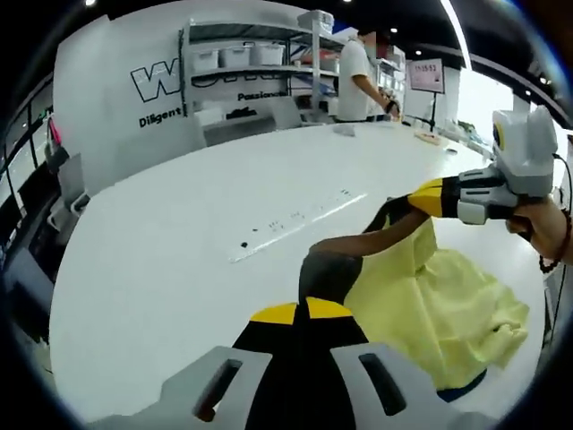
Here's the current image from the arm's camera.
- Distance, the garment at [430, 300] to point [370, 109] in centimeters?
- 147.6cm
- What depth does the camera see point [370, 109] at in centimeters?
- 122.6cm
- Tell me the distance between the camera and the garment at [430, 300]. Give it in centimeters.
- 16.1cm
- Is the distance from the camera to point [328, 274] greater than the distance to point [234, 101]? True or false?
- false
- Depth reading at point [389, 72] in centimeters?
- 285.3cm
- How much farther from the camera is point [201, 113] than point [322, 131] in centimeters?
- 57.9cm
